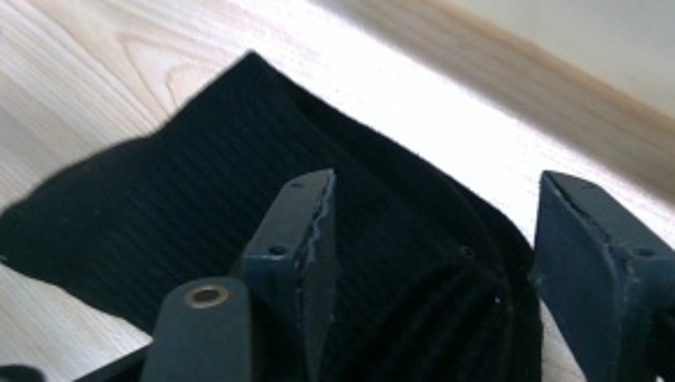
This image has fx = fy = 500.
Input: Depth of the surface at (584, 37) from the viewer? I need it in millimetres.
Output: 127 mm.
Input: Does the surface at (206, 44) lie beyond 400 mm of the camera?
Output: No.
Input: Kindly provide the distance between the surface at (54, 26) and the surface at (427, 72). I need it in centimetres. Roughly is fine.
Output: 16 cm.
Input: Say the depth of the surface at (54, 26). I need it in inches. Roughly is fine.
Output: 9 in.
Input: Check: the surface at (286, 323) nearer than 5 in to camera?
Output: Yes.
